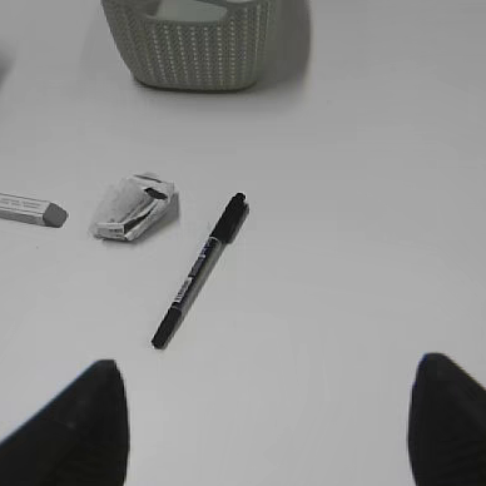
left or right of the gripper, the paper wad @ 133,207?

From what I can see, left.

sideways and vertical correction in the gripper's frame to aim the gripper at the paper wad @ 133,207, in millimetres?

It's 94 mm left and 62 mm down.

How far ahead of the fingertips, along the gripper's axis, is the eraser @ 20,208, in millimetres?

Around 334 mm to go.

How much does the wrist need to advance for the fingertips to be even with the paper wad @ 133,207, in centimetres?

Approximately 32.2 cm.

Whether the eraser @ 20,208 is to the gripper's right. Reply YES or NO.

NO

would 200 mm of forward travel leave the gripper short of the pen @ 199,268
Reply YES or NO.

YES

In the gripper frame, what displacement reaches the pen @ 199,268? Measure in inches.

In the end effector's own frame, reaching the pen @ 199,268 takes a move of 1.8 in left, 3.7 in down and 11.2 in forward.

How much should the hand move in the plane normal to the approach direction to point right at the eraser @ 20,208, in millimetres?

The gripper should go 177 mm left and 66 mm down.

